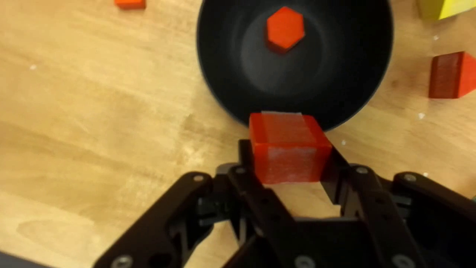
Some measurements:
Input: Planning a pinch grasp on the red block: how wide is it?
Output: Roughly 44 mm.
